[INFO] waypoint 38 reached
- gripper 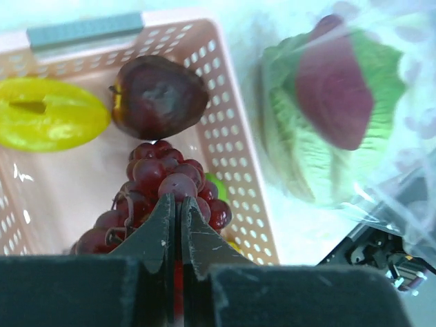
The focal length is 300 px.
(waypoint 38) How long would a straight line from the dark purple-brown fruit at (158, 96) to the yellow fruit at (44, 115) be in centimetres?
8.7

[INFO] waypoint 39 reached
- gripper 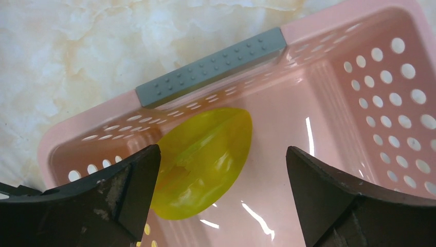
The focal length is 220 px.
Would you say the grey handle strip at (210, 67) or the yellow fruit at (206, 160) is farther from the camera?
yellow fruit

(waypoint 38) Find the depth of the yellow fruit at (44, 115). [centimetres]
22.1

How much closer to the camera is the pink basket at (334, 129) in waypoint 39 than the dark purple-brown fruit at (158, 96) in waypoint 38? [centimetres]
4.6

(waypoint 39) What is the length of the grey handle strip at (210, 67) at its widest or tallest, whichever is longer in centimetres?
7.8

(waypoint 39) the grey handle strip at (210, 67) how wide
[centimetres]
1.3

